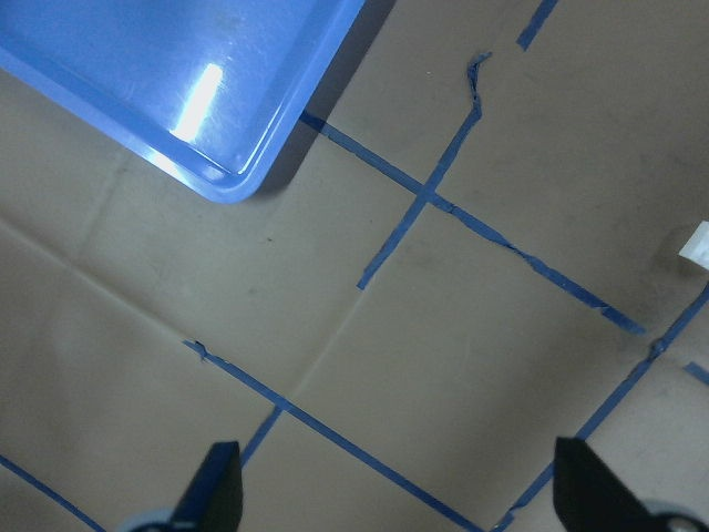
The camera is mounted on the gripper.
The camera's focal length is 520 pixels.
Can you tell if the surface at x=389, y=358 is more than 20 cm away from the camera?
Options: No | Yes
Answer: Yes
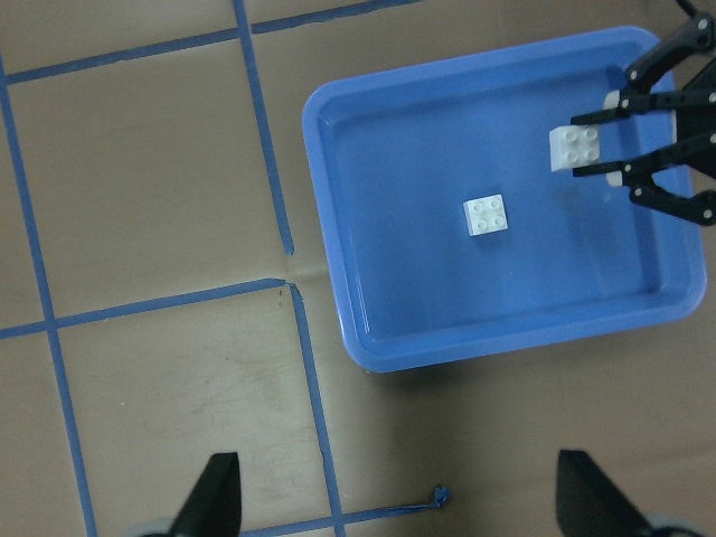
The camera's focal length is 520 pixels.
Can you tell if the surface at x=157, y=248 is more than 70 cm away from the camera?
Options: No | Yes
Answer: No
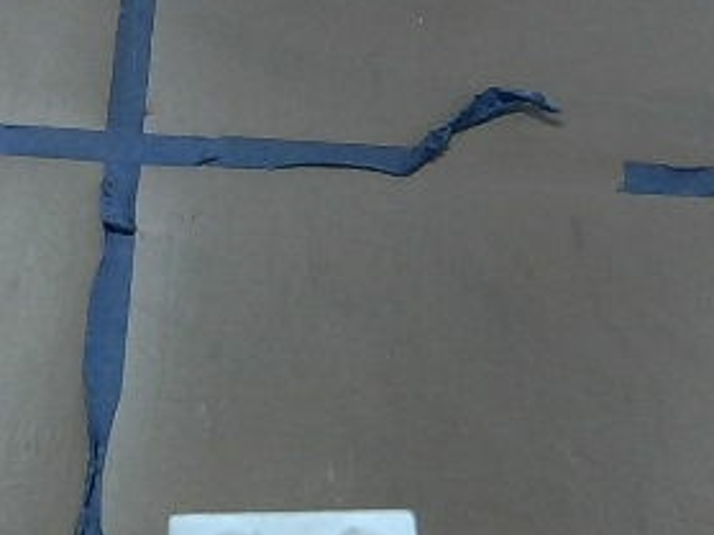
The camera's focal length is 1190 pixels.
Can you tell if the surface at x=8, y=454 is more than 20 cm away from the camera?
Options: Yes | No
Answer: Yes
